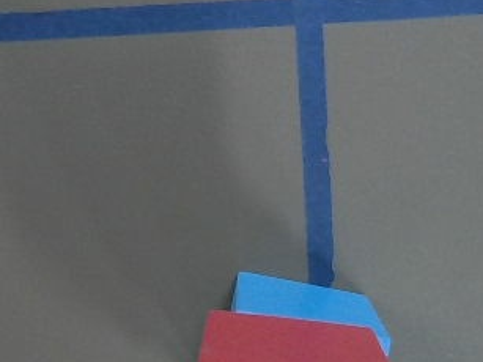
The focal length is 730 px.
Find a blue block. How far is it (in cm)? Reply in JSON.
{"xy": [261, 293], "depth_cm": 24.8}
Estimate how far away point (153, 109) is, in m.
0.262
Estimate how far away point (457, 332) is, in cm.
27.5
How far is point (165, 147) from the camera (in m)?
0.263
